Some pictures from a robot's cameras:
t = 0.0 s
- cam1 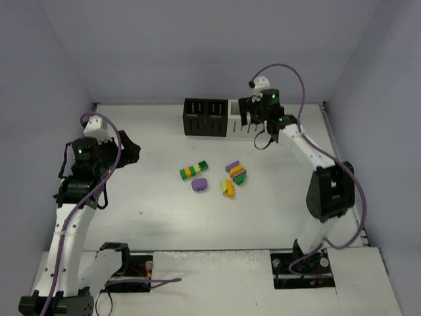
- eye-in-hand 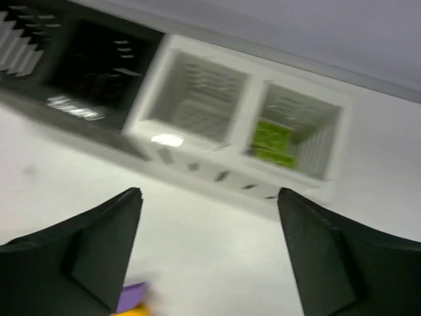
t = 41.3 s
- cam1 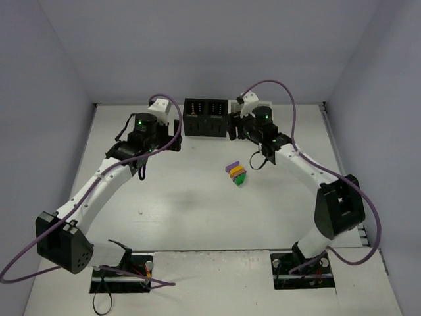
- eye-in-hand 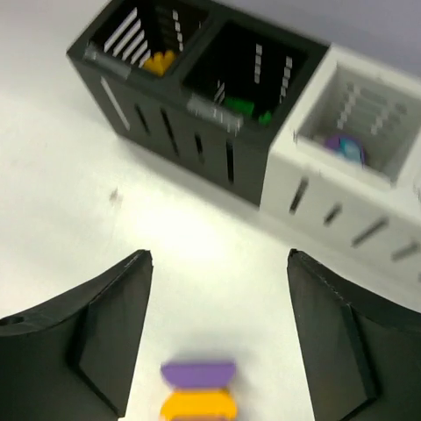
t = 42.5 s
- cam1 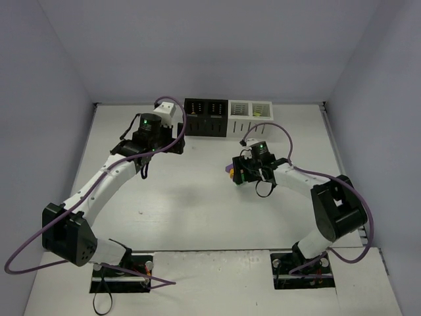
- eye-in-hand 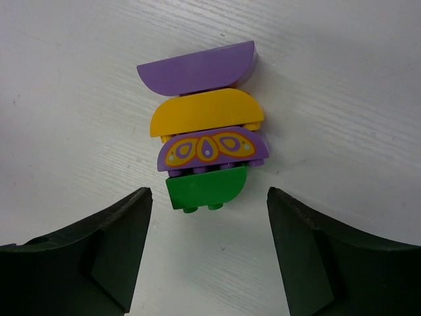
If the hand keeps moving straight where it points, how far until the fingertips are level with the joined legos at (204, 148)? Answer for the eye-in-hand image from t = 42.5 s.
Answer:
0.5 inches.
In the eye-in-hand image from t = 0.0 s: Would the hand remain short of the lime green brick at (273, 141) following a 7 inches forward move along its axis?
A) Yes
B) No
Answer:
B
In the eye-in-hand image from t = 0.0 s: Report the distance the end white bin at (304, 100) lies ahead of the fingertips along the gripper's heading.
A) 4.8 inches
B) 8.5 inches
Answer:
A
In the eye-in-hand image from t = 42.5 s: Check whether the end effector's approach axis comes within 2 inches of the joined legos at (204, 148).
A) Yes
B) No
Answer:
A
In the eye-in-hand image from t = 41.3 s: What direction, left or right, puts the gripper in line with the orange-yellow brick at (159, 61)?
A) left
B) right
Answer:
A
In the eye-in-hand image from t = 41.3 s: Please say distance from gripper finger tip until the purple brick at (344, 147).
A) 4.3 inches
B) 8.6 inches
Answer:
B
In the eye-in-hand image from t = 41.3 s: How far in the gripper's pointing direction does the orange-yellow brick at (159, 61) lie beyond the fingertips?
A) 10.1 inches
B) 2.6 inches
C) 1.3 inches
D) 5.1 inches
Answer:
A
